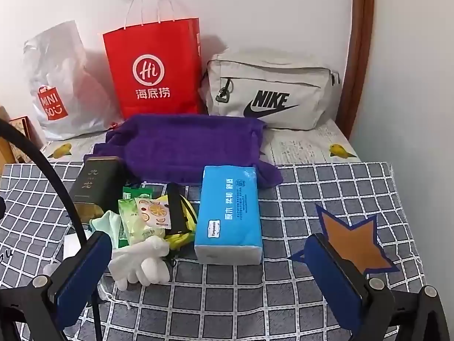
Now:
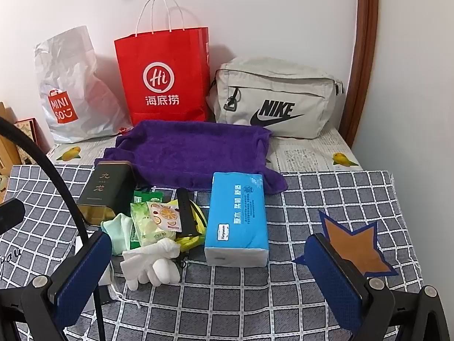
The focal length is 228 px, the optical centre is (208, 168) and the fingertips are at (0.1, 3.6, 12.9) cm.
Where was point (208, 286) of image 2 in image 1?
[200, 285]
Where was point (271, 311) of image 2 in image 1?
[265, 312]
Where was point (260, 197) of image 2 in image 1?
[253, 191]
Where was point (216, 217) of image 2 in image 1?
[207, 213]
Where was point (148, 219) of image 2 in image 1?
[136, 216]
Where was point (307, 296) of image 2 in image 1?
[304, 296]
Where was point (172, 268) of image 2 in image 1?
[161, 267]
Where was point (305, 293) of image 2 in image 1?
[302, 292]
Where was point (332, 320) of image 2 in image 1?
[331, 320]
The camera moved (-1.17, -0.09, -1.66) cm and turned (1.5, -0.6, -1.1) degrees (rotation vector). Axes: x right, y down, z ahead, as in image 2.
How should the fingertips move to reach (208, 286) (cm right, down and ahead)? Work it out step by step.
Same point in image 1: (200, 285)
Lens distortion: too large to triangulate
Depth ≈ 29.6 cm
Right of the camera ≈ 0.1 cm
Down from the camera ≈ 16.9 cm
From the fingertips = (right, down, depth) - fingertips = (0.1, 16.9, 29.6) - (0.1, 3.6, 12.9) = (0.0, 13.3, 16.7) cm
Between the fingers? no
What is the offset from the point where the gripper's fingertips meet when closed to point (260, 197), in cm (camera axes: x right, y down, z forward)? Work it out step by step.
Same point in image 1: (253, 191)
Lens distortion: small
Without the rotation = (253, 191) rotated by (-1.5, 0.6, 1.1) degrees = (255, 198)
Parallax in x = 255 - 260 = -5 px, too small to triangulate
Depth ≈ 34.9 cm
Right of the camera ≈ 8.2 cm
Down from the camera ≈ 4.6 cm
From the fingertips = (right, down, depth) - fingertips = (8.2, 4.6, 34.9) - (0.1, 3.6, 12.9) = (8.1, 1.0, 22.0) cm
Between the fingers? no
